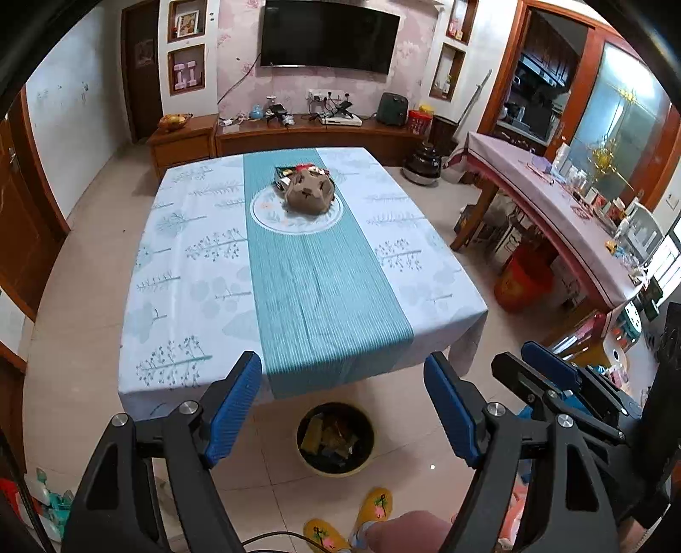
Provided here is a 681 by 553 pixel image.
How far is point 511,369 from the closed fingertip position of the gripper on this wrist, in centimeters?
10.5

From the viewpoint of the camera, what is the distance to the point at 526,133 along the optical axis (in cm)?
185.7

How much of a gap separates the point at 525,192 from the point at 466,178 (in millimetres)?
1549

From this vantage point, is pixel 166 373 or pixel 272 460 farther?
pixel 272 460

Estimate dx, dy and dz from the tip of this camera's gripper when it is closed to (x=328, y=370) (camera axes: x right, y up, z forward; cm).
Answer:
(-1.6, -8.7, 24.3)

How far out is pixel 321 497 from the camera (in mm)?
683

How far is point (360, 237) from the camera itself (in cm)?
50.8

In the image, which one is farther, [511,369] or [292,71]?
[292,71]

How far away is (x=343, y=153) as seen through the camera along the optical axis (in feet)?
2.421

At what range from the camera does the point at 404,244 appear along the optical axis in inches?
20.20

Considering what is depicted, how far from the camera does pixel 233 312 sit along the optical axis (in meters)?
0.370

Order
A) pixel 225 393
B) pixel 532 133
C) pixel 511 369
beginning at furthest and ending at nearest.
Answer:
pixel 532 133 → pixel 511 369 → pixel 225 393

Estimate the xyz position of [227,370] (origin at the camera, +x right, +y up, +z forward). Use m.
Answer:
(-0.150, -0.110, 0.316)

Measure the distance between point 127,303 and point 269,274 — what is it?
26.7cm

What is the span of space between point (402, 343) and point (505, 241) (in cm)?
141.0

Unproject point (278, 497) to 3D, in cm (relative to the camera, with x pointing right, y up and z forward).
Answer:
(-20.7, -71.2, 66.4)

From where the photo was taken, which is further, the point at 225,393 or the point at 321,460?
the point at 321,460

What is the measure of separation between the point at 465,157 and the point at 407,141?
37.79 inches

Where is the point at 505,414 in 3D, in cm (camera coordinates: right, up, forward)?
(5.8, -4.5, 7.0)

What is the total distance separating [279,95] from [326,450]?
229.4cm

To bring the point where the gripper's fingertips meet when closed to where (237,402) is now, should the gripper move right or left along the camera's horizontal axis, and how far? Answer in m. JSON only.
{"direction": "left", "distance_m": 0.041}

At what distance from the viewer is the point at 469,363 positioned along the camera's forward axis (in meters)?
0.543

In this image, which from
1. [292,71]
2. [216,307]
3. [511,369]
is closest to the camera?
[511,369]

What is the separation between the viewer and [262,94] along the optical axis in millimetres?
1586

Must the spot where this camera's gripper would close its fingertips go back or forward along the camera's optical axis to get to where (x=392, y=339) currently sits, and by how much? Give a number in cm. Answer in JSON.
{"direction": "forward", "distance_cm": 25.0}

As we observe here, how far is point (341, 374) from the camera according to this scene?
0.407m

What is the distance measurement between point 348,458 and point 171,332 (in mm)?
666
